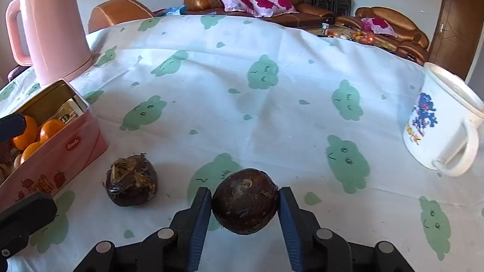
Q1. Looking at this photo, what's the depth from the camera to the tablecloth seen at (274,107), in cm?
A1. Maybe 23.5 cm.

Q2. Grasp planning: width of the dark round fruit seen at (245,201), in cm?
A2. Around 3.8 cm across.

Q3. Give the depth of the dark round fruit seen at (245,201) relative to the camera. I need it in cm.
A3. I'd estimate 10.8 cm.

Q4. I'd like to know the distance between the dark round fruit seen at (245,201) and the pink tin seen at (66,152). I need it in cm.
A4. Looks like 16.2 cm.

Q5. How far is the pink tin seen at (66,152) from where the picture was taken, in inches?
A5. It's 5.6 in away.

